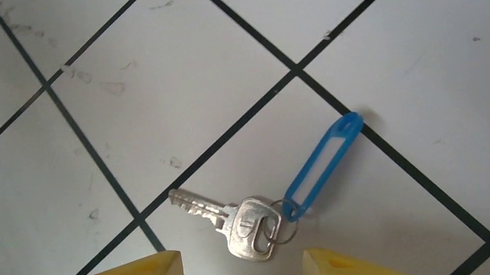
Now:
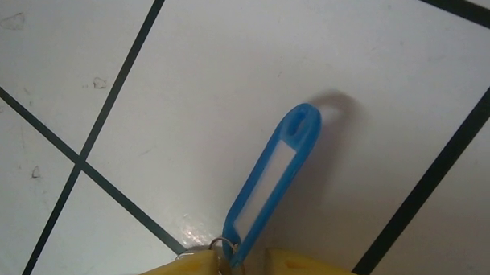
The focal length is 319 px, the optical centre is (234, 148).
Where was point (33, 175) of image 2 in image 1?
[90, 216]
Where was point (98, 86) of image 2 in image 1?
[173, 164]
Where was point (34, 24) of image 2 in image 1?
[131, 96]
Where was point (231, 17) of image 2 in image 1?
[295, 153]
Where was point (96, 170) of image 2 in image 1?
[151, 229]
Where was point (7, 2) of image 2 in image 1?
[113, 71]
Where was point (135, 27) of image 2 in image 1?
[218, 132]
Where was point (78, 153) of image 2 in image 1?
[139, 211]
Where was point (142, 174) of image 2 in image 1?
[192, 246]
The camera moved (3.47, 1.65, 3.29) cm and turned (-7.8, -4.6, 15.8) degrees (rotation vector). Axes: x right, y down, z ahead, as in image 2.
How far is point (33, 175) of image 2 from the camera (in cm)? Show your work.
Match in image 1: (90, 216)
Lens distortion: small
Corrected for the turn = (90, 216) rotated by (7.8, 4.6, -15.8) degrees = (139, 202)
Parallax in x = 139 − 33 = 106 px
Pixels from centre = 139 − 234 = -95 px
Depth = (focal length × move right − pixels from centre × move ahead) ÷ parallax = (319 × 3.47 − (-95) × 3.29) ÷ 106 = (1106.93 − (-312.55)) ÷ 106 = 1419.48 ÷ 106 = 13.4 cm
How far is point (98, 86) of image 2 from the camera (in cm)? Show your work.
Match in image 1: (173, 164)
Lens distortion: small
Corrected for the turn = (173, 164) rotated by (7.8, 4.6, -15.8) degrees = (200, 133)
Parallax in x = 200 − 98 = 102 px
Pixels from centre = 200 − 234 = -34 px
Depth = (focal length × move right − pixels from centre × move ahead) ÷ parallax = (319 × 3.47 − (-34) × 3.29) ÷ 102 = (1106.93 − (-111.86)) ÷ 102 = 1218.79 ÷ 102 = 11.9 cm
